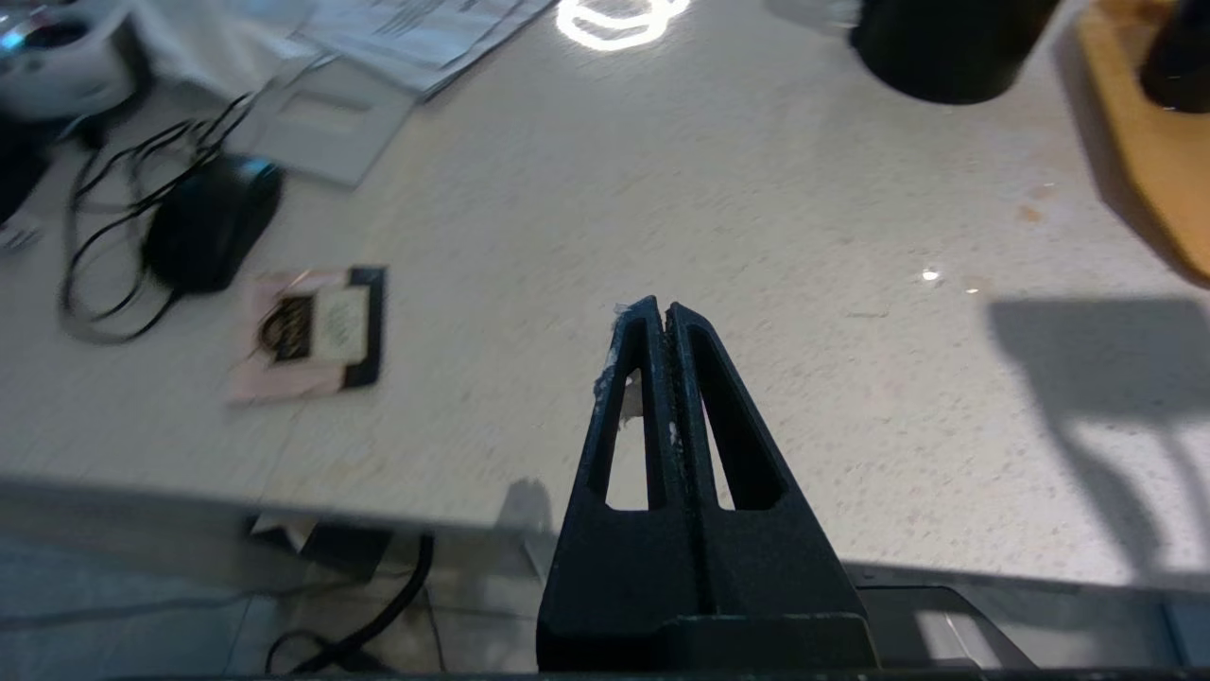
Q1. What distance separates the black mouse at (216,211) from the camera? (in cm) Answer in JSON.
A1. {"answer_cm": 39.7}

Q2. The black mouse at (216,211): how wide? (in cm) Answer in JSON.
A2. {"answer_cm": 6.4}

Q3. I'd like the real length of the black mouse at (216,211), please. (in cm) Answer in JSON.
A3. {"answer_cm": 10.4}

